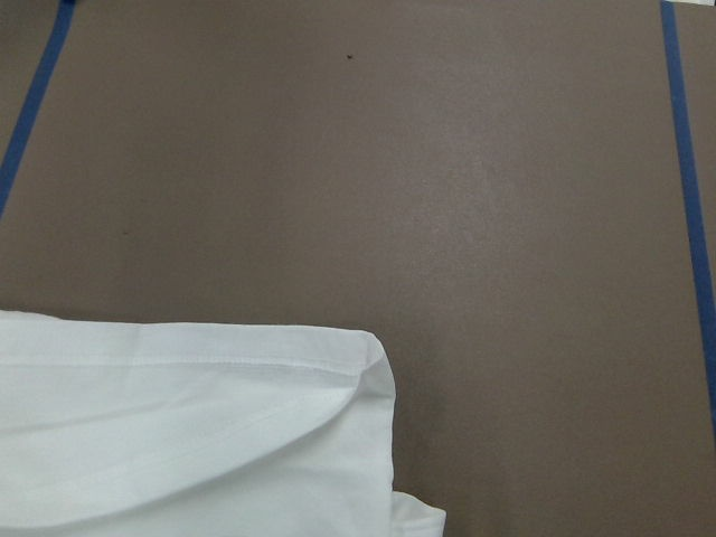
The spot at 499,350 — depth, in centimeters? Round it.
27

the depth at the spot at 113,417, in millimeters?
251

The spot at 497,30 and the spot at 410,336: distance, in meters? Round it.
0.22

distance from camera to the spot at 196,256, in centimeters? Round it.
28

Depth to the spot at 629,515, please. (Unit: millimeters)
249

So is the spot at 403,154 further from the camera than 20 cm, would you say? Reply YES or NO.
YES

